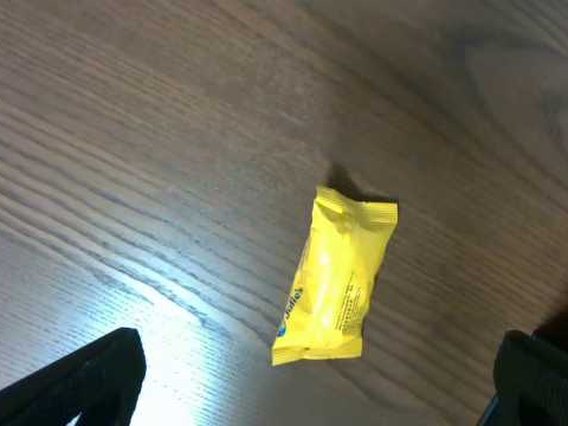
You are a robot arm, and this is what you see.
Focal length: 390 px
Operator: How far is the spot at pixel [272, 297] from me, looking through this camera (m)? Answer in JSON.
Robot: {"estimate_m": 0.271}
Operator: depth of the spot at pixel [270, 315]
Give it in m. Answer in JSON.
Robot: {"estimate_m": 0.272}
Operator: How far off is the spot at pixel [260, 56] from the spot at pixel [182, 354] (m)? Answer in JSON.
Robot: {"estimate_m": 0.210}
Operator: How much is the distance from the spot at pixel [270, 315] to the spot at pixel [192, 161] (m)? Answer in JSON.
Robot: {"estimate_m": 0.118}
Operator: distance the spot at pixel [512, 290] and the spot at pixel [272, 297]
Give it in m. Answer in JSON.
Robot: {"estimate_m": 0.179}
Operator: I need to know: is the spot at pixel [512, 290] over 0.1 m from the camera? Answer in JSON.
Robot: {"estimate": true}
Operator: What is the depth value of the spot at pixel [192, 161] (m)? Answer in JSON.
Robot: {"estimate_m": 0.261}
